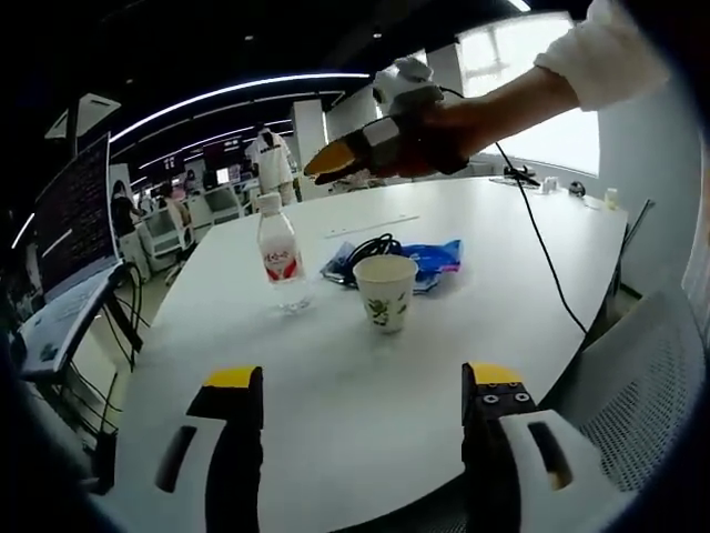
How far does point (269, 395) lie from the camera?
0.211 m

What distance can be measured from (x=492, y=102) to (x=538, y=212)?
2.379ft

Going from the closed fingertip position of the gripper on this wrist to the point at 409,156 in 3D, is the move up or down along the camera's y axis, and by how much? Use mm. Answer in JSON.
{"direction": "up", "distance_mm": 173}

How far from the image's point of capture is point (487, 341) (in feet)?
0.806

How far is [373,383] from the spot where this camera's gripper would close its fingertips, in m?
0.122

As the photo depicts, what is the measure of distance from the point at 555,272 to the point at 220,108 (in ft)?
19.071

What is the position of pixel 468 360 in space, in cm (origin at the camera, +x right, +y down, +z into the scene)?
(12.0, 10.8, 22.7)

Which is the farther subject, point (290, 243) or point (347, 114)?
point (347, 114)

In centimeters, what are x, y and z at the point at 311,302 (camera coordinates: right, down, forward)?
(-8.0, 6.1, 36.1)

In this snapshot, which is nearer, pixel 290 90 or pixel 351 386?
pixel 351 386

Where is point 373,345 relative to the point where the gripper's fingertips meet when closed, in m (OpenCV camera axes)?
(0.016, 0.048, 0.145)

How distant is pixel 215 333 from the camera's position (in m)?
0.303

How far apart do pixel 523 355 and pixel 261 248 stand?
353 millimetres

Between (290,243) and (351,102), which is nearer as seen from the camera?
(290,243)

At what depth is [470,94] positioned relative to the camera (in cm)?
219.9

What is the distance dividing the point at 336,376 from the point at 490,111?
34.3 cm

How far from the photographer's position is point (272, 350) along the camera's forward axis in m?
0.274

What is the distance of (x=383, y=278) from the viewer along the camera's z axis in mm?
300

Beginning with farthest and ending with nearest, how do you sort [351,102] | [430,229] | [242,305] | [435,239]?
[351,102] > [430,229] > [435,239] > [242,305]

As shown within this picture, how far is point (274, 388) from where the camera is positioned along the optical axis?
22.0 cm

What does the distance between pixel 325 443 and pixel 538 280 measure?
413 mm

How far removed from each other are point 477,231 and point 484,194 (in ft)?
1.775

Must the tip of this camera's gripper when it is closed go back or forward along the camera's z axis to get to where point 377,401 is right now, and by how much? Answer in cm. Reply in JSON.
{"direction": "forward", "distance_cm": 7.7}

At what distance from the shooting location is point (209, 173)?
7.032 feet

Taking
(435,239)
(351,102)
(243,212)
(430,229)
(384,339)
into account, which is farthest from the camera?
(351,102)

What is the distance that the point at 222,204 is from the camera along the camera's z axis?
2.309 metres

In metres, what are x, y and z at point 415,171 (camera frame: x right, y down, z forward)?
(0.064, -0.111, 0.260)
